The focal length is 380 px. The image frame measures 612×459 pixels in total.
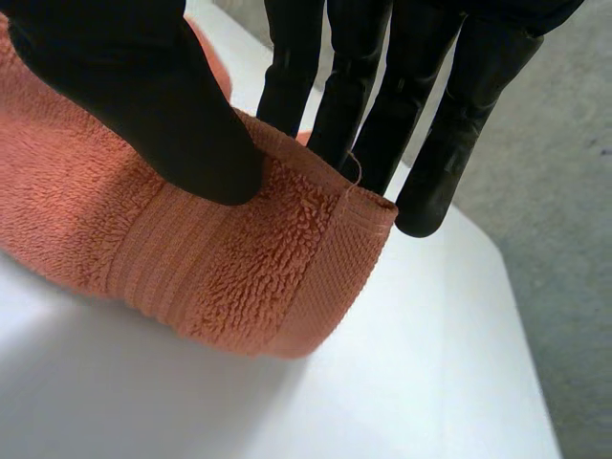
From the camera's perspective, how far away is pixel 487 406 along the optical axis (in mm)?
281

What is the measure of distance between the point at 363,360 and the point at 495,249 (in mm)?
519

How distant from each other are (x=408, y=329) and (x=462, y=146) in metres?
0.194

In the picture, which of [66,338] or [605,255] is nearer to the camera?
[66,338]

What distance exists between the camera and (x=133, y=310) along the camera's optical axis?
0.150 meters

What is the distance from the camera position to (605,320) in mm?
661

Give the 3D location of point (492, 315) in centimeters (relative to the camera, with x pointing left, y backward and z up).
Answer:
(-21.2, -41.8, -9.9)

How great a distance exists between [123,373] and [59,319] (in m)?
0.029

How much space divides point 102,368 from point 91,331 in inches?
0.57

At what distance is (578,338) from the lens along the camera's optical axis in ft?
2.266

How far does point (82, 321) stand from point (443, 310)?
29.7 cm

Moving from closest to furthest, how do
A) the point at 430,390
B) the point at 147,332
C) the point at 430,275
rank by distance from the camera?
the point at 147,332 < the point at 430,390 < the point at 430,275

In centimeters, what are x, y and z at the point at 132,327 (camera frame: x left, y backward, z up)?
(6.6, -14.6, -3.9)

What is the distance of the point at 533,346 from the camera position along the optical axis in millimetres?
728

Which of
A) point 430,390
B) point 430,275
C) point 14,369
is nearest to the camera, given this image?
point 14,369

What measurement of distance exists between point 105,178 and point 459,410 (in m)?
0.257

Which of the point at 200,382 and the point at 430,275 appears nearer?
the point at 200,382

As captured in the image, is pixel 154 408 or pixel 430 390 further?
pixel 430 390

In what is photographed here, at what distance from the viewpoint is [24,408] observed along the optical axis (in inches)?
4.37

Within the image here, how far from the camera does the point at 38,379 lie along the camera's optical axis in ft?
0.387

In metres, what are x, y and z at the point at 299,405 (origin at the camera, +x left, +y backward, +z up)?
(0.001, -0.176, -0.084)

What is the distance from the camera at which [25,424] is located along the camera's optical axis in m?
0.109

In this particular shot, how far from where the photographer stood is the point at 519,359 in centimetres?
38.4
